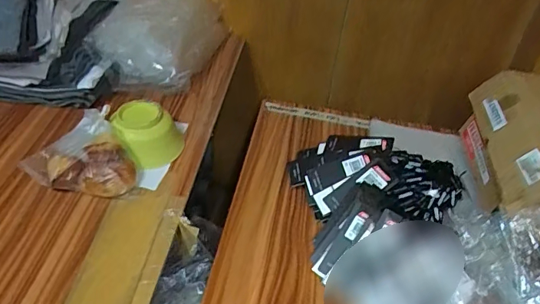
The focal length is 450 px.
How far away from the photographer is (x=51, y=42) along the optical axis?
780mm

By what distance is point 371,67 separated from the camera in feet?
3.682

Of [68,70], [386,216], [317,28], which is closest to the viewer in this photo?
[386,216]

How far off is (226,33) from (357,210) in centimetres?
68.9

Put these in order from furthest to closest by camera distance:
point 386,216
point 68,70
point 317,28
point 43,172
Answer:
point 317,28
point 68,70
point 43,172
point 386,216

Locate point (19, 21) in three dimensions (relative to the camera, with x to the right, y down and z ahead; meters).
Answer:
(-0.392, -0.204, 0.712)

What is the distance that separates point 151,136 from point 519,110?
0.568 metres

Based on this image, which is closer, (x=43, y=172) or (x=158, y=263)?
(x=158, y=263)

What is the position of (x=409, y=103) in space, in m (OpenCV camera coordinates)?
(0.357, -0.125, 1.165)

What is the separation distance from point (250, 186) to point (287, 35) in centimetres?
50.8

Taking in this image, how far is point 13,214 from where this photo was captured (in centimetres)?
66.8

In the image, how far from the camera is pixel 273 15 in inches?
43.26

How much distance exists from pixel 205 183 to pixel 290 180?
62.4 cm

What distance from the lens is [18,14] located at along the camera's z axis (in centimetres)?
71.1

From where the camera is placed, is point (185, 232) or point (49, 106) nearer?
point (185, 232)

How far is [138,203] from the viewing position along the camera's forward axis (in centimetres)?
68.7

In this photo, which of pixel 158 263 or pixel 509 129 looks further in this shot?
pixel 509 129

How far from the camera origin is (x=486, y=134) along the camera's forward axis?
69.3 cm

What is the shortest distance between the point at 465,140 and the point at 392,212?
30.4cm

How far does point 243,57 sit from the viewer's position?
3.814ft

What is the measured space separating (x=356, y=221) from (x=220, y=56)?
1.828ft

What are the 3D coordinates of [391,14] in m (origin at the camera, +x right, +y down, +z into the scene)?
(0.283, -0.321, 1.059)

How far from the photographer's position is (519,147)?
0.640 m
